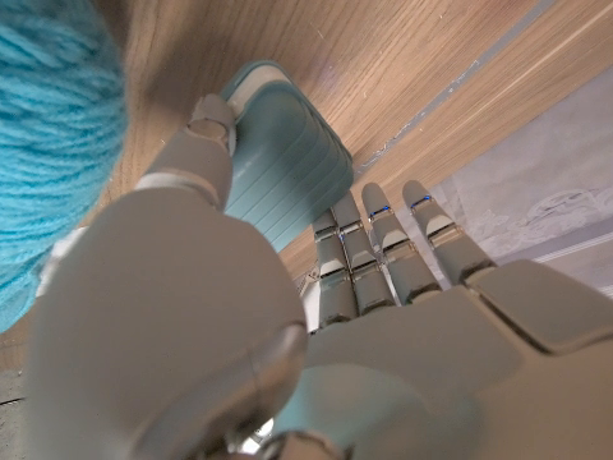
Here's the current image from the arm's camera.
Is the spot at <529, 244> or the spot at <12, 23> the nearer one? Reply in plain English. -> In the depth comparison of the spot at <529, 244> and the spot at <12, 23>, the closer one is the spot at <12, 23>.
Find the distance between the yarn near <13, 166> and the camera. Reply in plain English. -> The range from the camera to the yarn near <13, 166> is 4.1 inches.
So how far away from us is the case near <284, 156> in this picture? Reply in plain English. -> The case near <284, 156> appears at a camera distance of 4.7 inches.
